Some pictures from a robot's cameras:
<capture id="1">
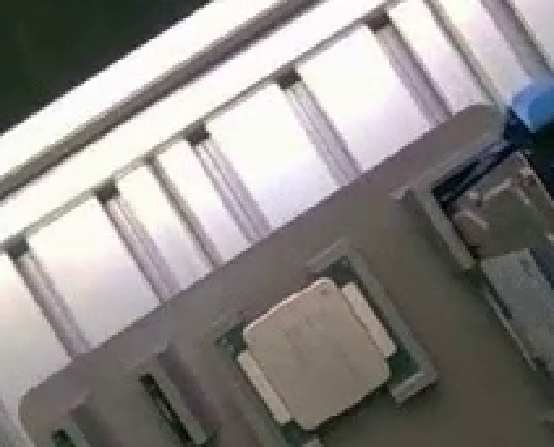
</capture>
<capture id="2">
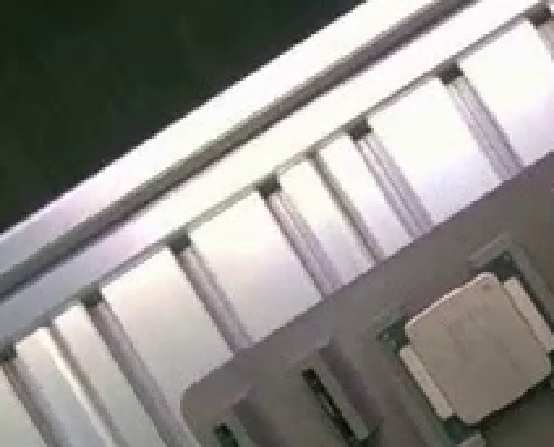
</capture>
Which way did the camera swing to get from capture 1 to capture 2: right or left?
Left
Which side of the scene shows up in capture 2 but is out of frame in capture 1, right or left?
Left
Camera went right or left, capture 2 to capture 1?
Right
